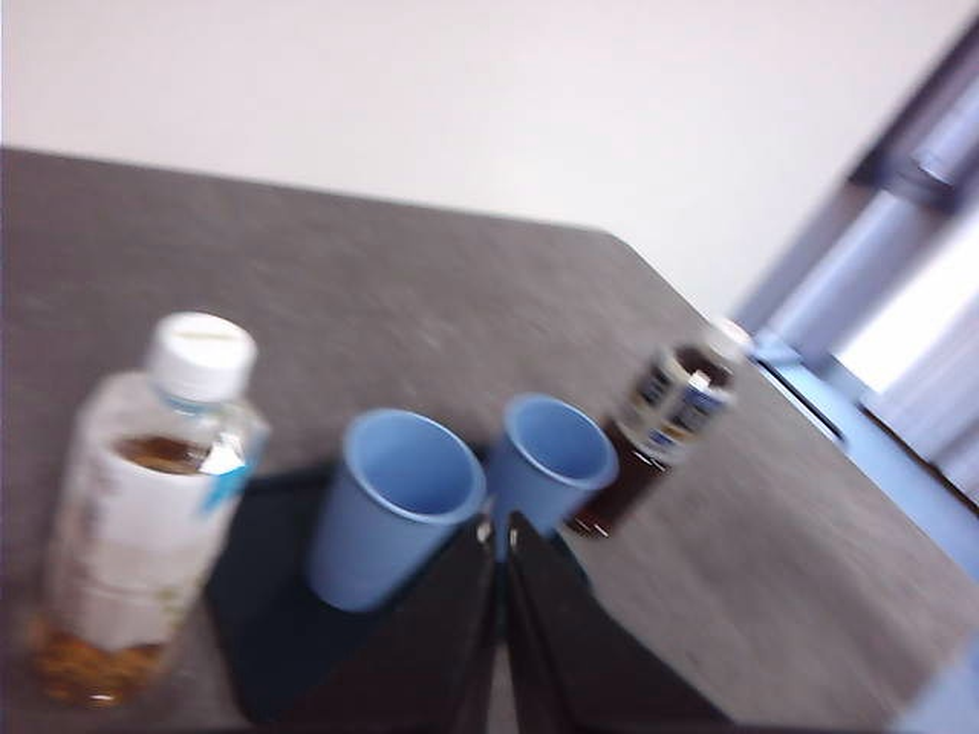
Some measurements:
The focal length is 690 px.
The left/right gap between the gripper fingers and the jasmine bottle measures 13.2 cm to the left.
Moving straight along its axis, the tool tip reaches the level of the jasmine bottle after 11.6 cm.
